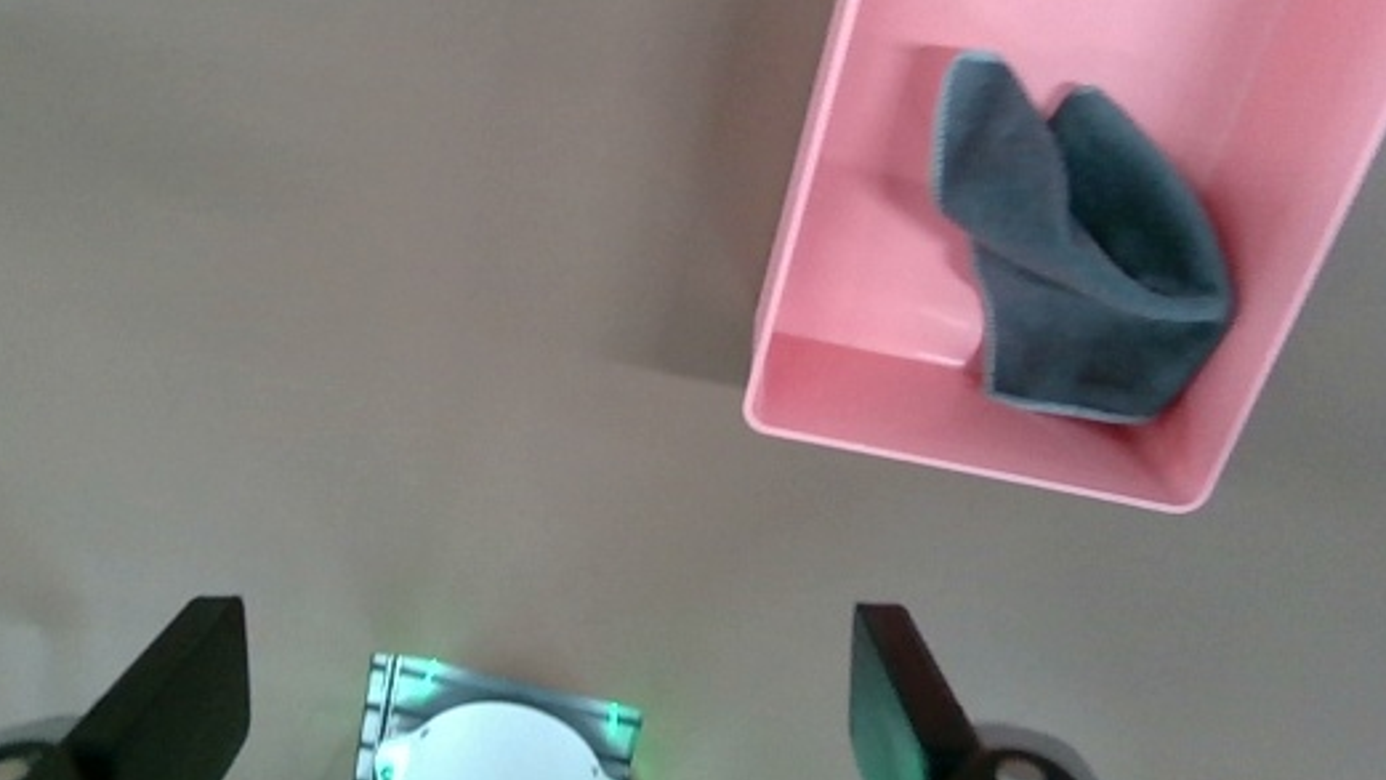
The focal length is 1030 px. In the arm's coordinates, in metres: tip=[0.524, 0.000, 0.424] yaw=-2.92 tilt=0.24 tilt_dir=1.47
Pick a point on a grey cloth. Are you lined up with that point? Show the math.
Grey cloth: pixel (1105, 280)
Going straight down, the gripper lands at: (659, 96)
Offset right in the image ≈ 0.226 m
Offset up in the image ≈ -0.080 m
Image right, in the arm's axes = (cos(yaw), sin(yaw)) = (cos(-2.92), sin(-2.92)) = (-0.976, -0.220)
Image up, in the arm's axes = (-sin(yaw), cos(yaw)) = (0.220, -0.976)
Move = offset right * image right + offset up * image up = 0.226 * (-0.976, -0.220) + (-0.080) * (0.220, -0.976) = (-0.238, 0.028) m
Goal = tip + move = (0.524, 0.000) + (-0.238, 0.028) = (0.286, 0.028) m
Length of the move = sqrt((-0.238)^2 + 0.028^2) = 0.240 m
Lined up (within 0.02 m)? 0.240 >= 0.02, so no
